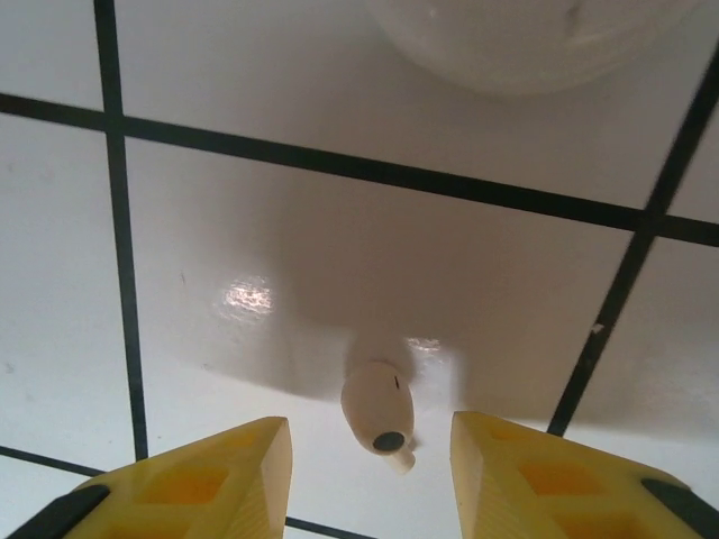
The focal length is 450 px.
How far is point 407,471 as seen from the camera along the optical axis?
10.5 cm

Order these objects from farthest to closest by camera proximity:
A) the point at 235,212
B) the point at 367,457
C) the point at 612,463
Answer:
the point at 367,457
the point at 235,212
the point at 612,463

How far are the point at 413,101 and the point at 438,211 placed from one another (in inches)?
0.77

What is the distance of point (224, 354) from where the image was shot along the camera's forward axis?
0.102m

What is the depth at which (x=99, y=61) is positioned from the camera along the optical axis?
0.079 metres

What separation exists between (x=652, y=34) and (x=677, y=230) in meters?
0.035

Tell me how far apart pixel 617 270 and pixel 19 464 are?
0.167m

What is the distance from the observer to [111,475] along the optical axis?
0.068m

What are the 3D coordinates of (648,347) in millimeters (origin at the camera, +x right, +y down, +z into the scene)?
(57, 14, 86)

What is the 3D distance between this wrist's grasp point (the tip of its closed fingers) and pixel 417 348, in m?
0.021

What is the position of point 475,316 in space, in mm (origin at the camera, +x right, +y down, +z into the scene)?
(23, 8, 89)

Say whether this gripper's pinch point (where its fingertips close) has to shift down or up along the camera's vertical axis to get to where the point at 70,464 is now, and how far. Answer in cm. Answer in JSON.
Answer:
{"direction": "down", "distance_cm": 2.1}

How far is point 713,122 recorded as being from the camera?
6.9cm

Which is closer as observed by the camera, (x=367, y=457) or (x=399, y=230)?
(x=399, y=230)

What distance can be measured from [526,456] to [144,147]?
0.087 metres

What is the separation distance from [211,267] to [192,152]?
0.024 m

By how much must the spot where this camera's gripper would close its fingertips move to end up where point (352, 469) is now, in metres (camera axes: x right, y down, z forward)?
(-0.004, 0.015, 0.018)

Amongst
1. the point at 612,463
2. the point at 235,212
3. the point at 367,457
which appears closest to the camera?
the point at 612,463

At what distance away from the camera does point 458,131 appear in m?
0.075

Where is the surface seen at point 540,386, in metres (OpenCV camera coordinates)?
(0.038, 0.024, 0.093)

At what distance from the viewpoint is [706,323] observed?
82mm

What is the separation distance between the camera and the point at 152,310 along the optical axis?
100 mm

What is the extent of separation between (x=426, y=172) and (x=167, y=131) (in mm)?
49

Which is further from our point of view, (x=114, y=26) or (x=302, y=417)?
(x=302, y=417)

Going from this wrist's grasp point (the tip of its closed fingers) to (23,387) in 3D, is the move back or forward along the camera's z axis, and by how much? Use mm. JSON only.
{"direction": "forward", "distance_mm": 24}

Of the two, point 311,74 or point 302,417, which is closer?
point 311,74

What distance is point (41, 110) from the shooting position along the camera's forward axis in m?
0.085
